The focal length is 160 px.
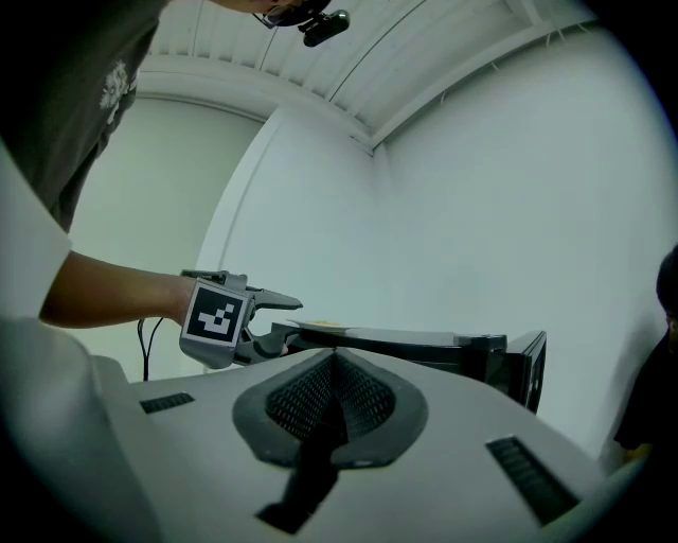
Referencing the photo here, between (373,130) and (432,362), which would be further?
(373,130)

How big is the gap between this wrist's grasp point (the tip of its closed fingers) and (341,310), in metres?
0.793

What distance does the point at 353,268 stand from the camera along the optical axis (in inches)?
38.66

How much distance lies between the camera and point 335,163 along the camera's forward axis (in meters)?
1.103

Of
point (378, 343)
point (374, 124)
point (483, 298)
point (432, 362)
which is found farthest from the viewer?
point (374, 124)

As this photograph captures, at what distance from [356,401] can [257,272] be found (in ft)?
2.366

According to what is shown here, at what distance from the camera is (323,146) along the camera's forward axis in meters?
1.081

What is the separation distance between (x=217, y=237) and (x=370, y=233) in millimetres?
933

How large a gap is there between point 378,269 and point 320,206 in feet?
1.892

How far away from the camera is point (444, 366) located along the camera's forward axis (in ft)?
0.523

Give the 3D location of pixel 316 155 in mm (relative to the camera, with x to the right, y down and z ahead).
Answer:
(-161, -827, 1020)

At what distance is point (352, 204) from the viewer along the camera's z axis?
3.613 feet

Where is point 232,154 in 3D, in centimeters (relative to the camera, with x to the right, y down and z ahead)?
(-69.8, -75.8, 81.2)

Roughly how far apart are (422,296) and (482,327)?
0.363 meters

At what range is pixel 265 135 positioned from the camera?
0.818 metres

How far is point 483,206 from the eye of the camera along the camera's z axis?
64.9 centimetres

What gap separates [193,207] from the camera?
0.657 metres

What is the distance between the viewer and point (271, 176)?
809 millimetres

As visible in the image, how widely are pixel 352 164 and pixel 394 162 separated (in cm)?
37.4

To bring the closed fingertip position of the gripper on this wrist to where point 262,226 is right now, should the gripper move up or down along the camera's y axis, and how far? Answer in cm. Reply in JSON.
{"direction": "up", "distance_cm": 26.5}

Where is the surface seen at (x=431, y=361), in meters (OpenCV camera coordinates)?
(0.117, 0.115, 0.169)

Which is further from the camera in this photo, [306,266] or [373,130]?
[373,130]

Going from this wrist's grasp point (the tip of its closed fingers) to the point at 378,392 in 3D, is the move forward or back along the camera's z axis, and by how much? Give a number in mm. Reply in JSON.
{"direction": "back", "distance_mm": 43}

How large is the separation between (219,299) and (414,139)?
1.655m

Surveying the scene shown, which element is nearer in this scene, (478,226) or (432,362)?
(432,362)

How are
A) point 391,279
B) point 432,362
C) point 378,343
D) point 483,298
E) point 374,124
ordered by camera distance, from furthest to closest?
point 374,124 > point 391,279 > point 483,298 > point 378,343 > point 432,362

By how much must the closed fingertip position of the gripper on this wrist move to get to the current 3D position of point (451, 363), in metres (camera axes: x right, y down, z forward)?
(0.145, 0.062, 0.049)
